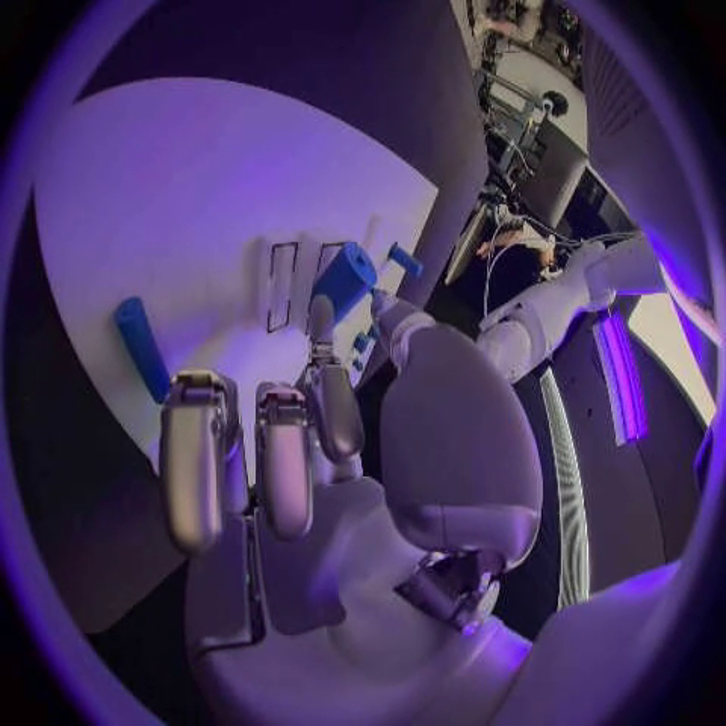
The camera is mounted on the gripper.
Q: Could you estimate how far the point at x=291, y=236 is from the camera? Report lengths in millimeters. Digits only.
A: 122
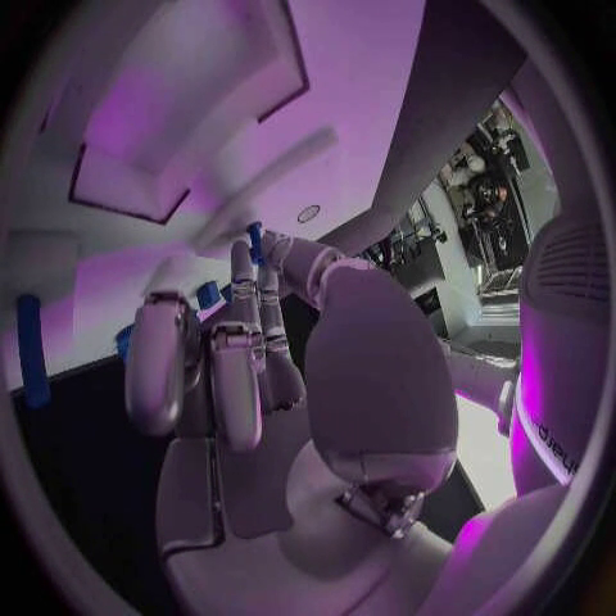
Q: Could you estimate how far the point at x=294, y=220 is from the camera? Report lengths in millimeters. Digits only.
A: 143
